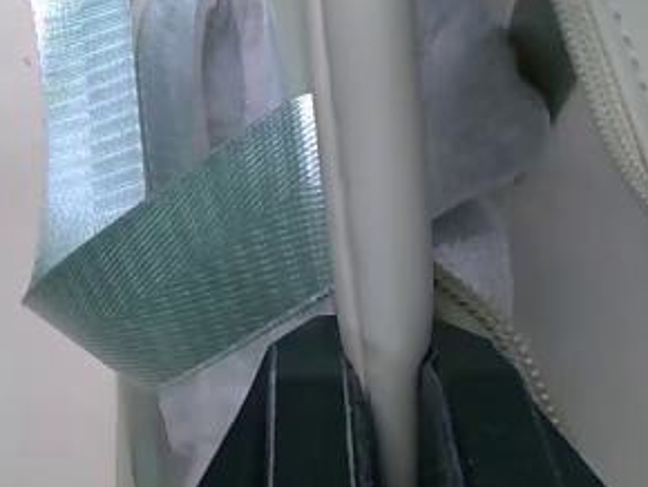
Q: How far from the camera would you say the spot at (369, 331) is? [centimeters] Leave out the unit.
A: 7.8
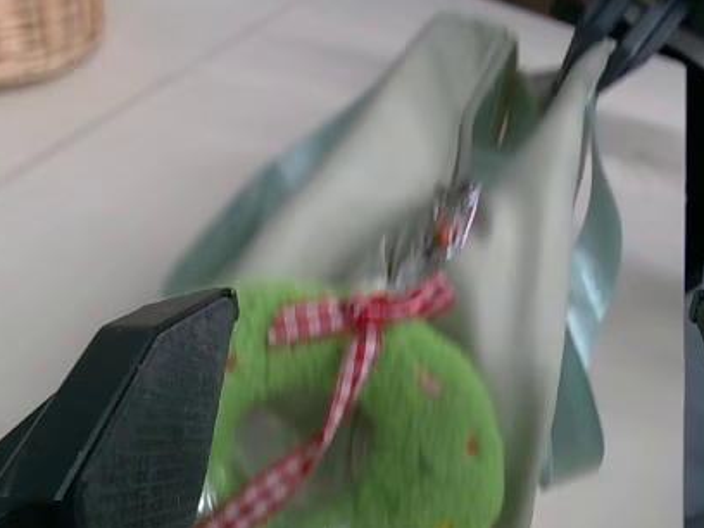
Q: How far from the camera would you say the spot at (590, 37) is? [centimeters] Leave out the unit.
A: 27.5
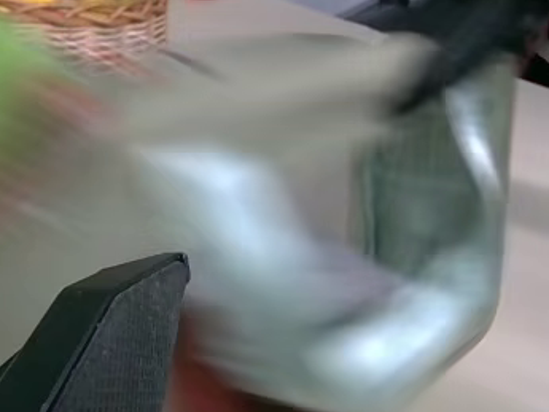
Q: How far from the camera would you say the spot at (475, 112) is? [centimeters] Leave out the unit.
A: 22.5
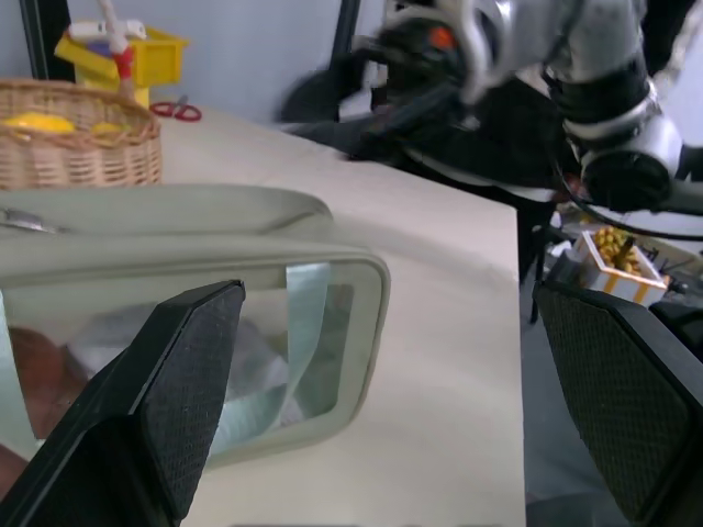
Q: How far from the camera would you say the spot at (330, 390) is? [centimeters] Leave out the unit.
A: 28.1
